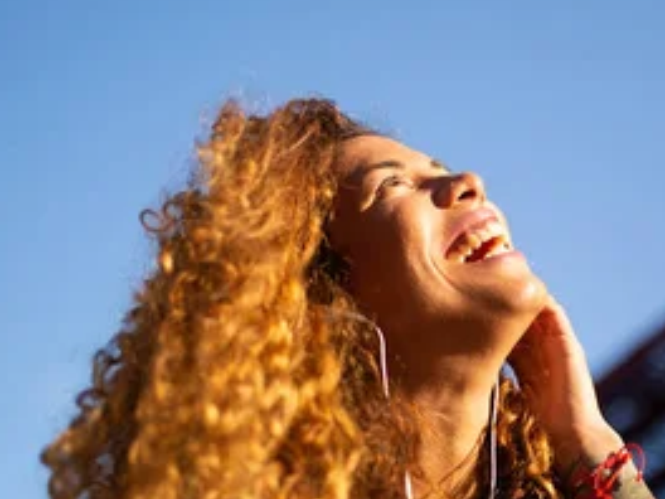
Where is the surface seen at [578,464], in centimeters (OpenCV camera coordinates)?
(40, 35, 229)

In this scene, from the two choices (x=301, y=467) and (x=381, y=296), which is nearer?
(x=301, y=467)

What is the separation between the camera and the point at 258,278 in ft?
7.25

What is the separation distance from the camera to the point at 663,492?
26.6ft

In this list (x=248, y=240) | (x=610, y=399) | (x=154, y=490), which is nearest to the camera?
(x=154, y=490)

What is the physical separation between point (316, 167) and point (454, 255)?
347mm

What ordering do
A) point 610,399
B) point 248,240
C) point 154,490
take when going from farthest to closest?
point 610,399
point 248,240
point 154,490

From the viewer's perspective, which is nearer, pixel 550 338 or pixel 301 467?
pixel 301 467

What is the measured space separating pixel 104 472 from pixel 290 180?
66cm

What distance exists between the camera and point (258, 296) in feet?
7.16

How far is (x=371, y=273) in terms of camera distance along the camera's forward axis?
2.45 metres

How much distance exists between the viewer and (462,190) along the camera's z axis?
8.03 ft

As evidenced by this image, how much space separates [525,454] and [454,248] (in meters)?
0.38

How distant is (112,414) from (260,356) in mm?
236

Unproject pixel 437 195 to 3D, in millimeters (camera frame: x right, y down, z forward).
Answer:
(181, -94, 2466)

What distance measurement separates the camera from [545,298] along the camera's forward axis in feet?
7.62

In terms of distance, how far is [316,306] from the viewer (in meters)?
2.32

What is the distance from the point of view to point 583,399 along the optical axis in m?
2.41

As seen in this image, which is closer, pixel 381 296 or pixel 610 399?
pixel 381 296

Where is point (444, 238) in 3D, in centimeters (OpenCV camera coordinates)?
(19, -2, 239)

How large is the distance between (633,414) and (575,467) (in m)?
5.16

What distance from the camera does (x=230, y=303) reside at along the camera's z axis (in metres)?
2.16

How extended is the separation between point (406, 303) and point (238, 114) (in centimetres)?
52
